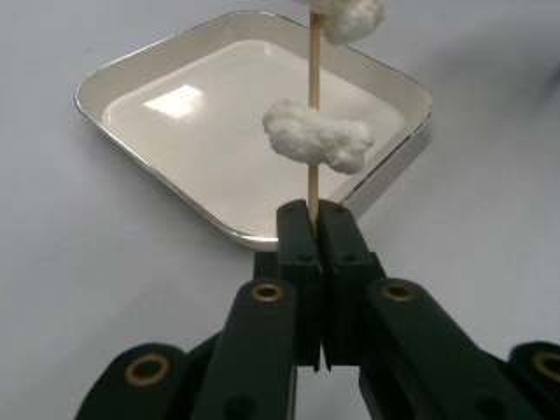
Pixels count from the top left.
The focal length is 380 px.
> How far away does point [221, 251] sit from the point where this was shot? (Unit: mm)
Around 159mm.
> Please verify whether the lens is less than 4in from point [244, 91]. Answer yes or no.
no
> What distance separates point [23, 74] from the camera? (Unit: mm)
Around 223mm.
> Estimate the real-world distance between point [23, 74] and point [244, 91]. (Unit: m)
It comes to 0.133m.
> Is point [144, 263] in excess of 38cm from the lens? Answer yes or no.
no
